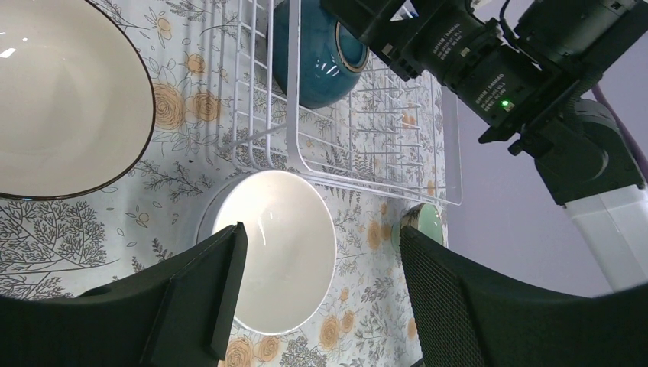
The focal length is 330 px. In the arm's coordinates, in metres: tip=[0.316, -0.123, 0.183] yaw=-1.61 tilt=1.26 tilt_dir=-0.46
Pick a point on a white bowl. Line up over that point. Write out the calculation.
White bowl: at (268, 200)
Spot straight below the gripper: (145, 235)
Gap right in the picture: about 0.066 m
Gap up in the picture: about 0.030 m
Picture right, in the arm's axes = (cos(yaw), sin(yaw)) = (cos(-1.61), sin(-1.61)) = (-0.039, -0.999)
Picture up, in the arm's axes = (-sin(yaw), cos(yaw)) = (0.999, -0.039)
Move = gap right * picture right + gap up * picture up = 0.066 * (-0.039, -0.999) + 0.030 * (0.999, -0.039) = (0.027, -0.067) m
Target = tip + move = (0.316, -0.123) + (0.027, -0.067) = (0.343, -0.190) m
Length of the move = sqrt(0.027^2 + (-0.067)^2) = 0.072 m
Lined up before the move (within 0.02 m)? 0.072 >= 0.02, so no
